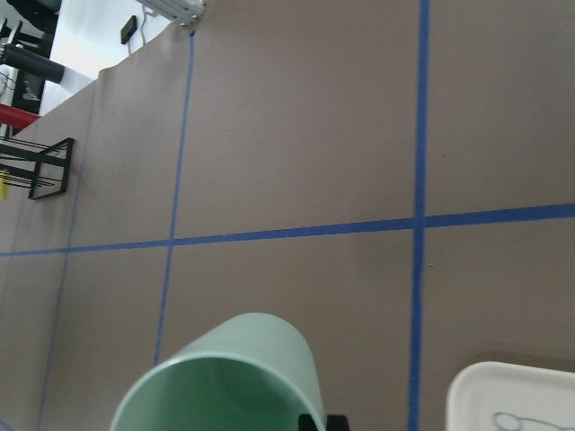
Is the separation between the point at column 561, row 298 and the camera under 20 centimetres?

no

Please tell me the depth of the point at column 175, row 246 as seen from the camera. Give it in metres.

~0.618 metres

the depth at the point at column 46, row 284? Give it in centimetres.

~94.5 centimetres

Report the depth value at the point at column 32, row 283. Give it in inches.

~39.5 inches

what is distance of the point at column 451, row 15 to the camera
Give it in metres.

~0.380 metres

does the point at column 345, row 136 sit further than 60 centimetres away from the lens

no

